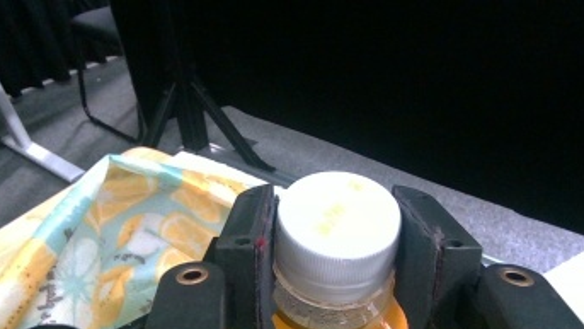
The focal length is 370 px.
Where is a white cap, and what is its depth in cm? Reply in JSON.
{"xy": [339, 213], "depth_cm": 9.3}
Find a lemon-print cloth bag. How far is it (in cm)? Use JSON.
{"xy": [97, 258], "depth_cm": 16.3}
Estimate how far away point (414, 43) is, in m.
0.980
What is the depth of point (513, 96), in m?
0.931
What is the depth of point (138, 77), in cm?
125.2
